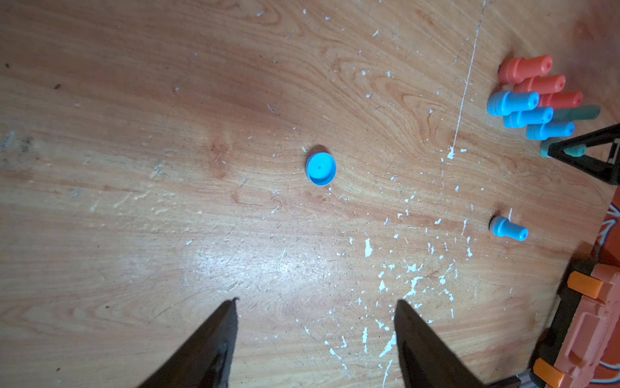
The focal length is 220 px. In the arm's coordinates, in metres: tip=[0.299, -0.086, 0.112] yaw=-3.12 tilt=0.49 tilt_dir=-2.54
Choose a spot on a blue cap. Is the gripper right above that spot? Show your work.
Blue cap: pixel (321, 163)
Where the gripper would land: (267, 229)
Error right in the picture ≈ 0.048 m
Error up in the picture ≈ 0.050 m
Picture right, in the arm's axes = (cos(yaw), sin(yaw)) = (cos(-3.12), sin(-3.12)) = (-1.000, -0.022)
Picture up, in the arm's axes = (-sin(yaw), cos(yaw)) = (0.022, -1.000)
Move = error right * picture right + error up * picture up = 0.048 * (-1.000, -0.022) + 0.050 * (0.022, -1.000) = (-0.047, -0.051) m
Goal = tip + move = (0.299, -0.086) + (-0.047, -0.051) = (0.252, -0.137) m
Distance to move = sqrt((-0.047)^2 + (-0.051)^2) = 0.069 m
Lined up (within 0.02 m)? 0.069 >= 0.02, so no
